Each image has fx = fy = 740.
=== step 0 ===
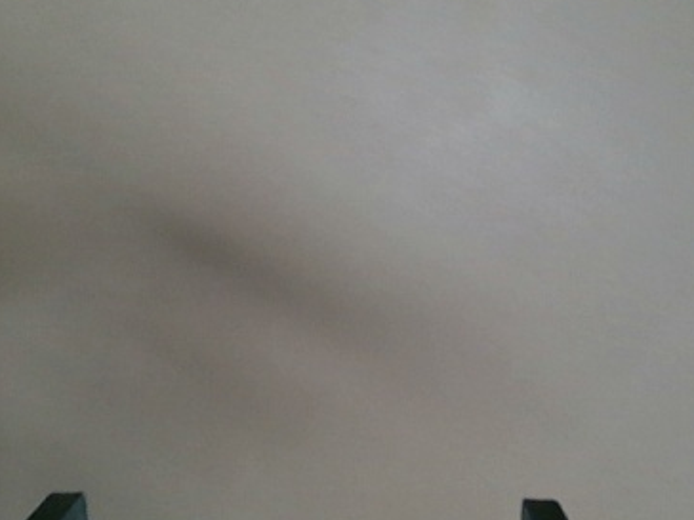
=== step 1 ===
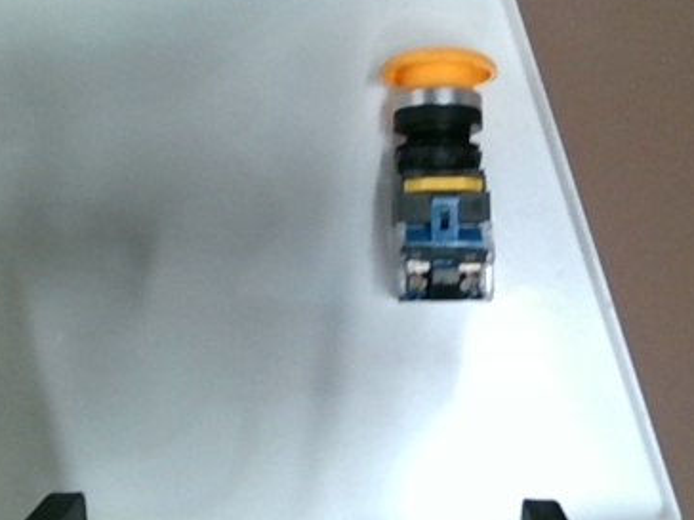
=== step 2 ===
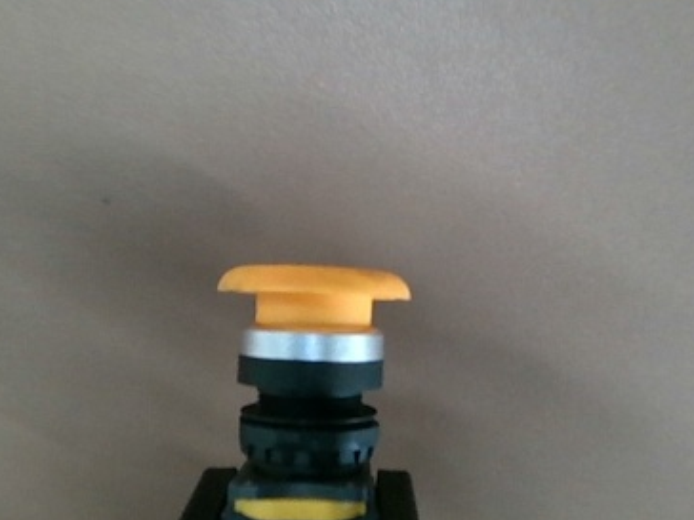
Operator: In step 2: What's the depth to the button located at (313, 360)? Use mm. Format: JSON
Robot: {"value_mm": 130}
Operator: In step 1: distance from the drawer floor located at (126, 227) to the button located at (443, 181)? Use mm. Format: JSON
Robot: {"value_mm": 111}
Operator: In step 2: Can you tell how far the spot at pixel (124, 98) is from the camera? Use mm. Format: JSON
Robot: {"value_mm": 182}
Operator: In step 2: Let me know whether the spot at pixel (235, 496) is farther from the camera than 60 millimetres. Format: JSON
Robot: {"value": true}
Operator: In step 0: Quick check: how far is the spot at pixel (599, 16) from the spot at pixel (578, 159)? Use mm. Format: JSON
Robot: {"value_mm": 88}
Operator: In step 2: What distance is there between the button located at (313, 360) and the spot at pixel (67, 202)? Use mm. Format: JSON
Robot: {"value_mm": 93}
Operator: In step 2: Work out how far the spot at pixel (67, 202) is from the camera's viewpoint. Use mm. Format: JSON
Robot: {"value_mm": 188}
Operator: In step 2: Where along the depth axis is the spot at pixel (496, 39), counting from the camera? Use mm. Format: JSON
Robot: {"value_mm": 179}
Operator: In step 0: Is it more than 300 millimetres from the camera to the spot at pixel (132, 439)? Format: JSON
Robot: {"value": true}
